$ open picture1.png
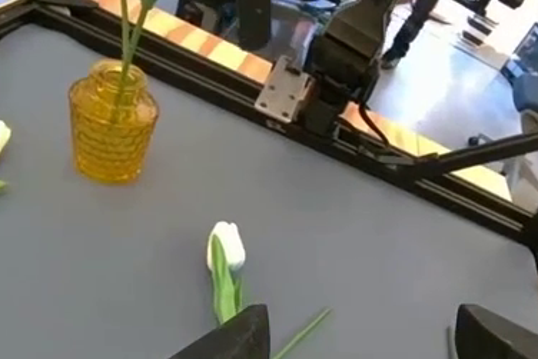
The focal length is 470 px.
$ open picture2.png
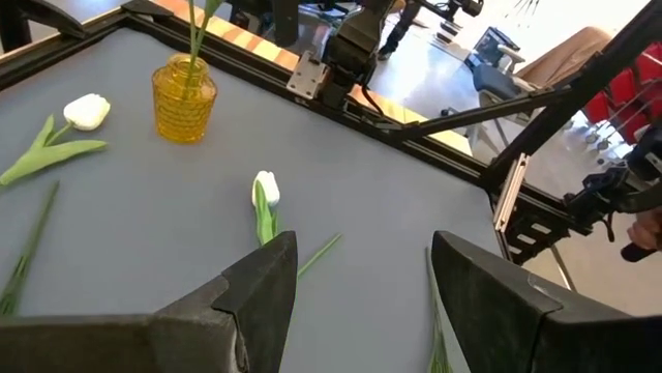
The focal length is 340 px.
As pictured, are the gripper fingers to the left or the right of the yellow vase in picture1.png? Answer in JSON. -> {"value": "right"}
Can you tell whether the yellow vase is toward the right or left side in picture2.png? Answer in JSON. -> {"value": "left"}
